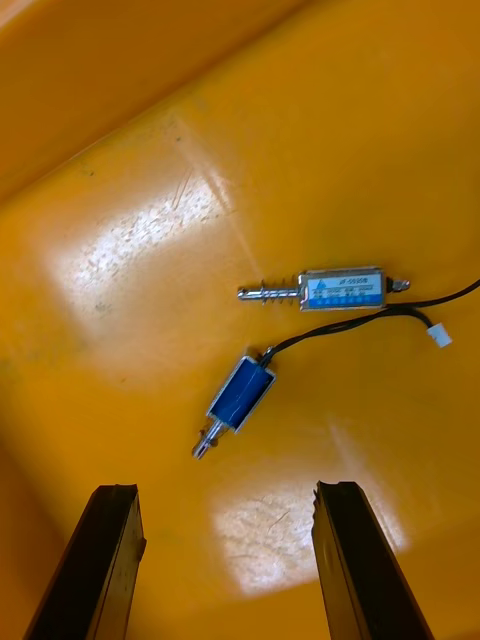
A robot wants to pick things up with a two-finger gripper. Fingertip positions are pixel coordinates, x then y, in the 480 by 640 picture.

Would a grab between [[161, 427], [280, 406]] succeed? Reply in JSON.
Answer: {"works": false, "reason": "slips"}

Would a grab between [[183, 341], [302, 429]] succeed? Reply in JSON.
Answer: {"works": true}

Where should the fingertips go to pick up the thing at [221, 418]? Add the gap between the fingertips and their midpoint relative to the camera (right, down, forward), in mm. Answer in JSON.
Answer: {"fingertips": [[195, 375], [270, 425]], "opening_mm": 38, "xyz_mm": [1, 38, 166]}

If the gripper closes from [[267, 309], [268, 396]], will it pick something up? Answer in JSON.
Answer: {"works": false, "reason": "misses"}

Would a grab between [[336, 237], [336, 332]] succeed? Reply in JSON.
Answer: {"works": true}

